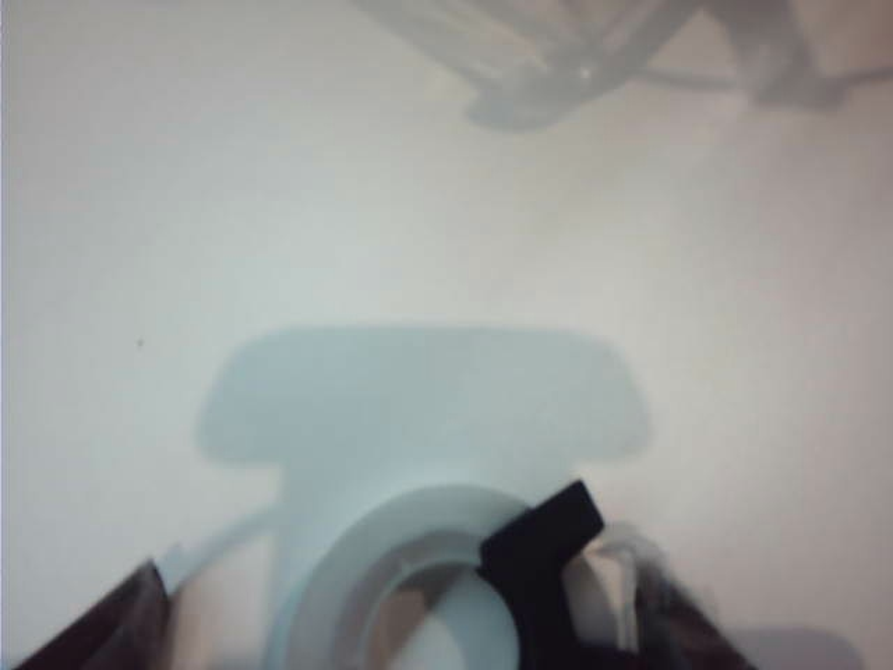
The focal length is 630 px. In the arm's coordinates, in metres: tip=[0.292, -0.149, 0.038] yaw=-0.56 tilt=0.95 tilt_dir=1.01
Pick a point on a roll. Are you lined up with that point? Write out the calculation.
Roll: at (420, 588)
Where the gripper would land, going straight down: (399, 593)
Gap right in the picture ≈ 0.003 m
Gap up in the picture ≈ 0.001 m
Picture right, in the arm's axes = (cos(yaw), sin(yaw)) = (cos(-0.56), sin(-0.56)) = (0.847, -0.531)
Picture up, in the arm's axes = (-sin(yaw), cos(yaw)) = (0.531, 0.847)
Move = gap right * picture right + gap up * picture up = 0.003 * (0.847, -0.531) + 0.001 * (0.531, 0.847) = (0.003, -0.001) m
Target = tip + move = (0.292, -0.149) + (0.003, -0.001) = (0.295, -0.150) m
Distance to move = sqrt(0.003^2 + (-0.001)^2) = 0.003 m
Lined up (within 0.02 m)? 0.003 < 0.02, so yes
